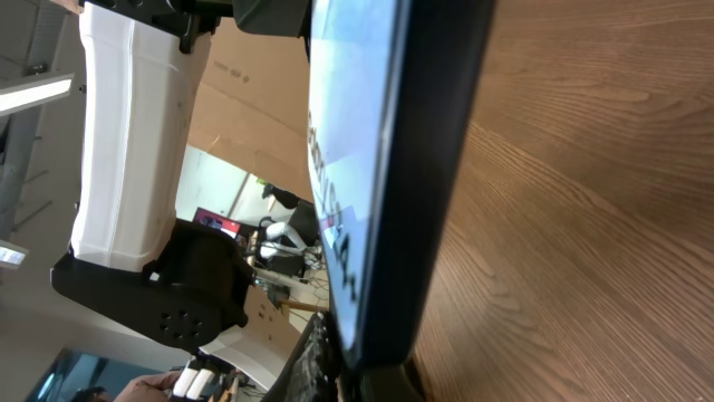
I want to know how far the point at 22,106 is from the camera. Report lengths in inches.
128.2
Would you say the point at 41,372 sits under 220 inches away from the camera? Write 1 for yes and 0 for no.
1
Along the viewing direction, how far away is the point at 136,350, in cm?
449.5
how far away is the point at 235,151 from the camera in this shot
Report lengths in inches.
36.1
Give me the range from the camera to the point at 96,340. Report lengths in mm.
4346
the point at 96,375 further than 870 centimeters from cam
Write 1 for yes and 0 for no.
0
